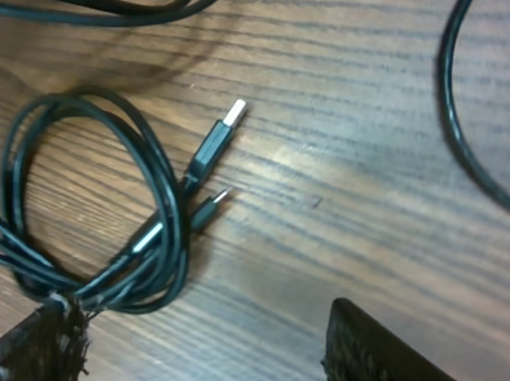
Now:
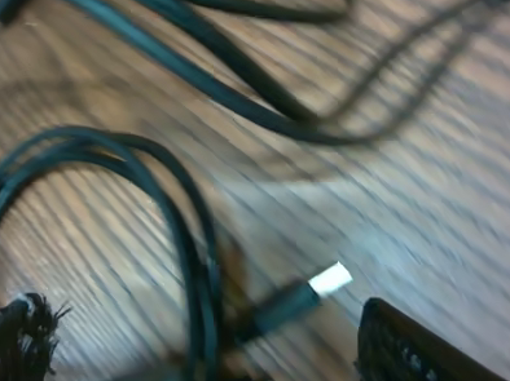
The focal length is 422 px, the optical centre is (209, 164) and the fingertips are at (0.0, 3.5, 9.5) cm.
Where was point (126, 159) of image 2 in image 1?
[79, 109]
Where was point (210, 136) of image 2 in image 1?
[127, 66]
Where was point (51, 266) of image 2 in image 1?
[69, 205]
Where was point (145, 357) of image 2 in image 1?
[145, 222]
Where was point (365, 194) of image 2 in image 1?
[241, 48]
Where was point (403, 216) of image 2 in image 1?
[272, 48]
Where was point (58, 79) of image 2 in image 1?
[14, 84]
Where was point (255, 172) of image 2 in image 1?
[166, 73]
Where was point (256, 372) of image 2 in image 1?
[214, 193]
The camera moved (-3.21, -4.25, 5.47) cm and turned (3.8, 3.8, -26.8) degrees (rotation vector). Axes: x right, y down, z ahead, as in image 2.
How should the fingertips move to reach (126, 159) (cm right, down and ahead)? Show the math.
In image 1: (79, 109)
Lens distortion: small
Without the rotation = (79, 109) rotated by (-3.8, -3.8, 26.8) degrees = (83, 76)
Disparity in y = 76 - 159 = -83 px
Pixels from centre = 76 - 164 = -88 px
Depth = (focal length · move down - pixels from centre · move ahead) / disparity = (422 · (-4.25) - (-88) · 5.47) / (-83) = (-1793.5 - (-481.36)) / (-83) = -1312.14 / (-83) = 15.8 cm
Right of the camera = (x - centre x) · depth / focal length = (126 - 209) · 15.8 / 422 = -3.1 cm
Down from the camera = (y - centre y) · depth / focal length = (159 - 164) · 15.8 / 422 = -0.2 cm
From the fingertips = (right, down, depth) - fingertips = (-3.1, -0.2, 15.8) - (0.0, 3.5, 9.5) = (-3.1, -3.7, 6.3) cm
Between the fingers? no
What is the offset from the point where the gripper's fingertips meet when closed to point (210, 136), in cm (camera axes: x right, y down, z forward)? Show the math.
In image 1: (127, 66)
Lens distortion: small
Without the rotation = (127, 66) rotated by (-3.8, -3.8, 26.8) degrees = (147, 61)
Disparity in y = 61 - 136 = -75 px
Pixels from centre = 61 - 164 = -103 px
Depth = (focal length · move down - pixels from centre · move ahead) / disparity = (422 · (-4.25) - (-103) · 5.47) / (-75) = (-1793.5 - (-563.41)) / (-75) = -1230.09 / (-75) = 16.4 cm
Right of the camera = (x - centre x) · depth / focal length = (210 - 209) · 16.4 / 422 = 0.0 cm
Down from the camera = (y - centre y) · depth / focal length = (136 - 164) · 16.4 / 422 = -1.1 cm
From the fingertips = (right, down, depth) - fingertips = (0.0, -1.1, 16.4) - (0.0, 3.5, 9.5) = (0.0, -4.6, 6.9) cm
Between the fingers? no
